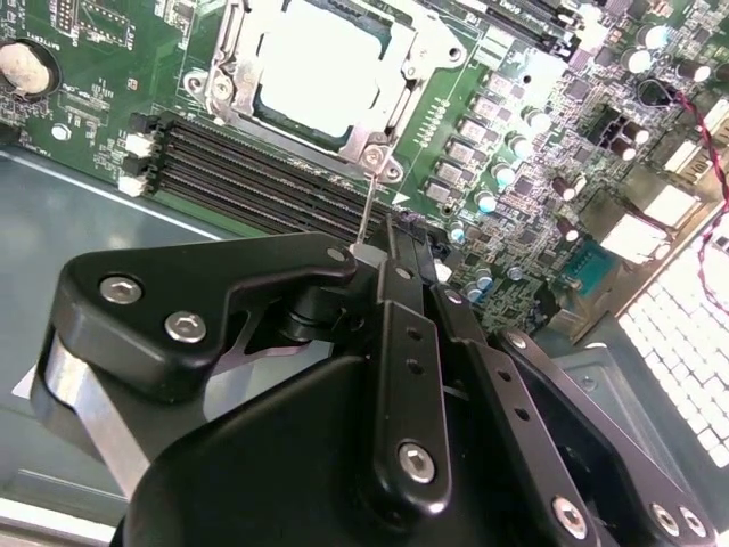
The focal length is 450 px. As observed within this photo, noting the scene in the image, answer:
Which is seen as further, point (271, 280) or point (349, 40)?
point (349, 40)

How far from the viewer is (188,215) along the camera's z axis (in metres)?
0.224

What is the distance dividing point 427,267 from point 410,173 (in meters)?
0.085

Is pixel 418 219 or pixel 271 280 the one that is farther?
pixel 418 219

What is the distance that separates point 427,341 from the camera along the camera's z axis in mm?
93

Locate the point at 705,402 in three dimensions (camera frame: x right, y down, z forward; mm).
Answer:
(117, 45, 152)

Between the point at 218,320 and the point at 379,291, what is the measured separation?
4.3 cm

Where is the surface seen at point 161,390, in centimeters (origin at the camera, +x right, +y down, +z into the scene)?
(-3.1, 1.8, 6.8)

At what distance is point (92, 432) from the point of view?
0.071m

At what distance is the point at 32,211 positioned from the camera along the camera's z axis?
0.186 metres

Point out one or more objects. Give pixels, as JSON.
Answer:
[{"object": "thin silver wire locking lever", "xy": [367, 210]}]

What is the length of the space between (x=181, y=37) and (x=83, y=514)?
171 millimetres

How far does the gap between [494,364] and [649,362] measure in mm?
121

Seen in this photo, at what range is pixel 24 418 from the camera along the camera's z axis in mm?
121

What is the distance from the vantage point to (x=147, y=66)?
7.43 inches

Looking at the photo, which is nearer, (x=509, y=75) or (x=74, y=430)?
(x=74, y=430)

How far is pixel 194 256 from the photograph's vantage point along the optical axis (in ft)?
0.287

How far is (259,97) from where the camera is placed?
0.188 m
